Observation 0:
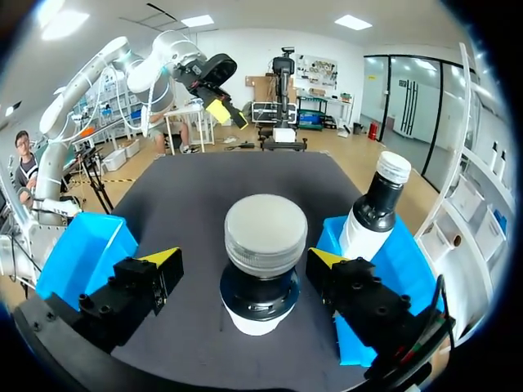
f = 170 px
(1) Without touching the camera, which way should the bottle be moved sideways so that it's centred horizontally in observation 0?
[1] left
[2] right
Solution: [1] left
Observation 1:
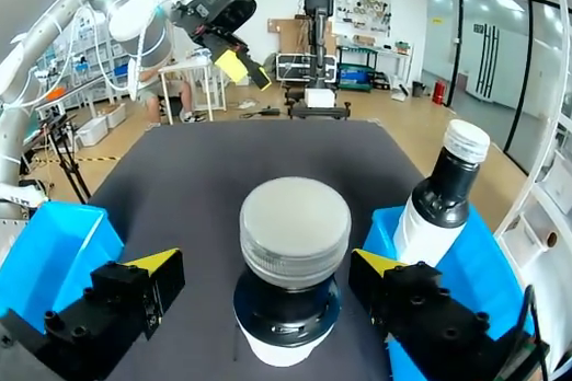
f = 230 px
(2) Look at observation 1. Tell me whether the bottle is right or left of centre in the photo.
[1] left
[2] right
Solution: [2] right
